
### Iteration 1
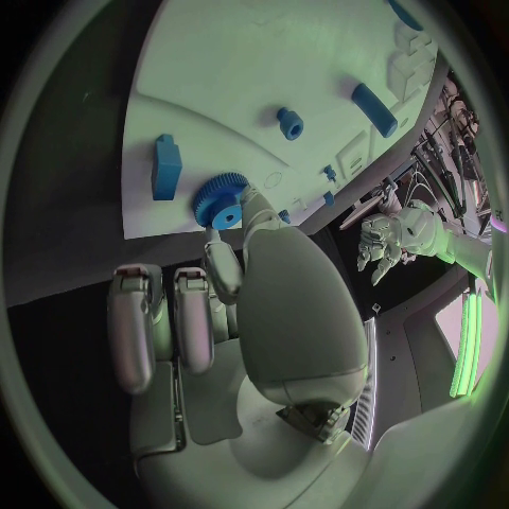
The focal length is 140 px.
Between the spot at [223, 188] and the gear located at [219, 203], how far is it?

0.011 metres

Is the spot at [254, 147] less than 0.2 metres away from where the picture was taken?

yep

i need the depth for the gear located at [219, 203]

0.119 metres

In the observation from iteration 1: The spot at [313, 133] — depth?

0.102 metres

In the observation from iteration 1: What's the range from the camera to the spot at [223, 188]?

0.113 metres


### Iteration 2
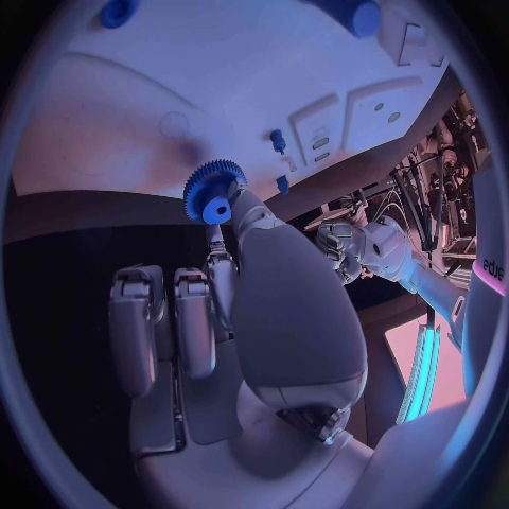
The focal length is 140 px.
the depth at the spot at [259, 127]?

0.119 metres

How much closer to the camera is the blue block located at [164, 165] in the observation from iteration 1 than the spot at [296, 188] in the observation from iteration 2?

0.263 metres

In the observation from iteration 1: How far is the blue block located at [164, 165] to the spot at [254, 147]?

0.072 metres

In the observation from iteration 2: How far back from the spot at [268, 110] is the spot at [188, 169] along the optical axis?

0.037 metres

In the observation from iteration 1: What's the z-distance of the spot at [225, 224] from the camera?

0.138 metres

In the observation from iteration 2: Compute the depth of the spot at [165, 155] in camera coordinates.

0.106 metres

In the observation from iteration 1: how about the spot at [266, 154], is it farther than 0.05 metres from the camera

yep

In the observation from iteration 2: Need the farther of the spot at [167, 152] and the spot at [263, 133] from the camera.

the spot at [263, 133]

